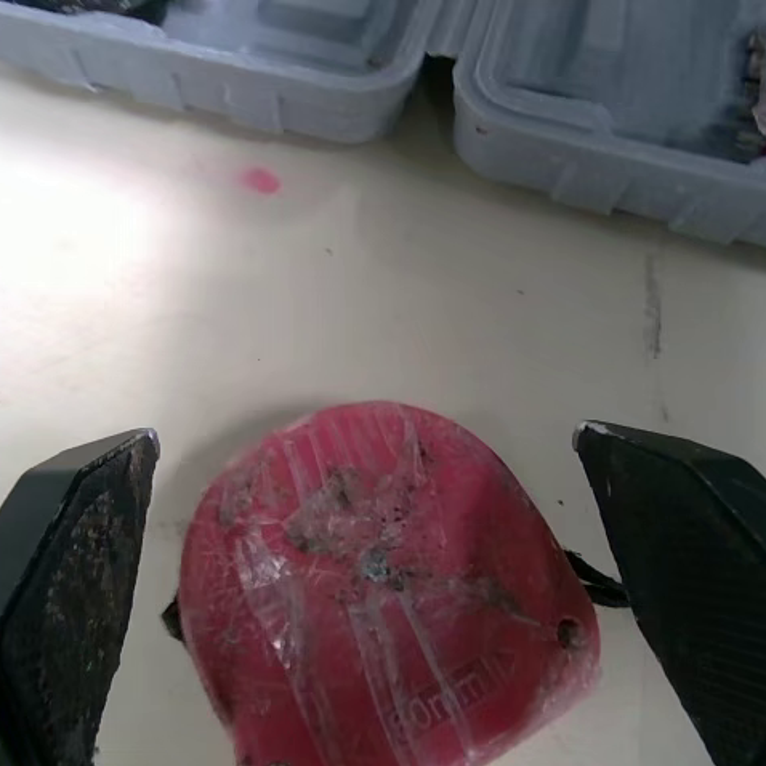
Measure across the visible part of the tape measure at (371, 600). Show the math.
Physical span ≈ 5.3 cm
Opposite edges: (199, 673), (546, 527)
Apparent span = sqrt((546 - 199)^2 + (673 - 527)^2) = 376 px
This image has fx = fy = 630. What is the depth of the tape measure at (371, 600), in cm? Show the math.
Depth = focal length * physical span / apparent span = 630 * 5.3 / 376 = 8.9 cm
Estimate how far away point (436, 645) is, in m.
0.083
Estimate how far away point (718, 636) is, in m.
0.069
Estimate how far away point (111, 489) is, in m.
0.081
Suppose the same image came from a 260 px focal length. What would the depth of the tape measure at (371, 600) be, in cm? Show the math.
Depth = focal length * physical span / apparent span = 260 * 5.3 / 376 = 3.7 cm
